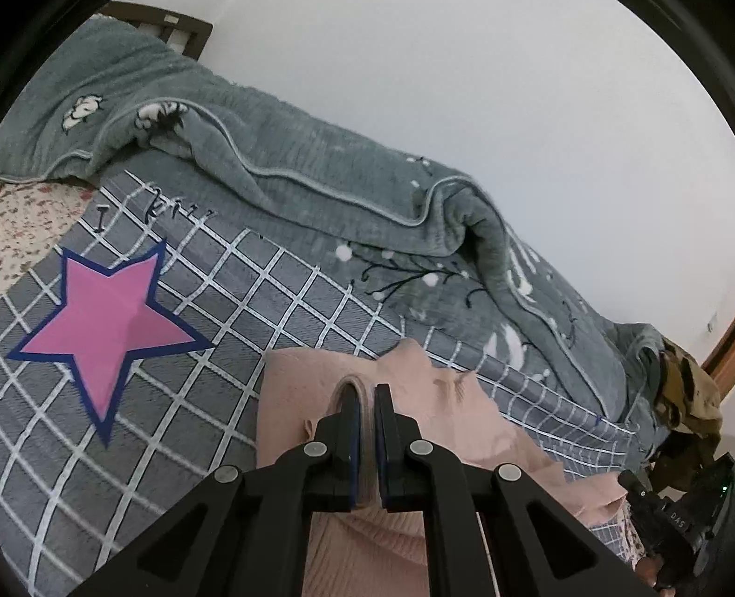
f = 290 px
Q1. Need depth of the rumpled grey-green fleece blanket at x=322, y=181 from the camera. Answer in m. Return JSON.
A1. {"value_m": 0.317}

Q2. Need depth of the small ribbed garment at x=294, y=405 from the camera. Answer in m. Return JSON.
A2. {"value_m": 0.188}

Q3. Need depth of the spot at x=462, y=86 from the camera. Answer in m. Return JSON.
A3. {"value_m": 0.533}

